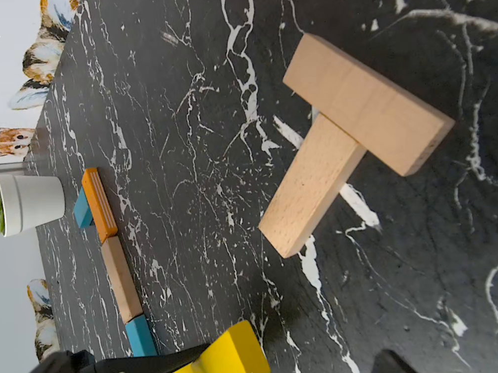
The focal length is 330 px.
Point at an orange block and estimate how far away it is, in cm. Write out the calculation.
Position in the image: (106, 225)
Opposite edges: (86, 169), (110, 236)
Size in pixels = sqrt((110 - 86)^2 + (236 - 169)^2) = 71 px
Physical size ≈ 9.0 cm
Depth = focal length * physical size / size in pixels = 330 * 9.0 / 71 = 41.8 cm
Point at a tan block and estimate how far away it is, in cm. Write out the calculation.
Position in the image: (377, 112)
Opposite edges: (291, 62), (432, 151)
Size in pixels = sqrt((432 - 291)^2 + (151 - 62)^2) = 167 px
Physical size ≈ 7.6 cm
Depth = focal length * physical size / size in pixels = 330 * 7.6 / 167 = 15.0 cm
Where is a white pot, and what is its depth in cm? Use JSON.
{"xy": [33, 196], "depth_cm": 52.7}
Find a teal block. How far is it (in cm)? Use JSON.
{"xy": [139, 331], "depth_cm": 36.1}
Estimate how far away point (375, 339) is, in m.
0.168
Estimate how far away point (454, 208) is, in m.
0.136
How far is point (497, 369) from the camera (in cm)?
13.1
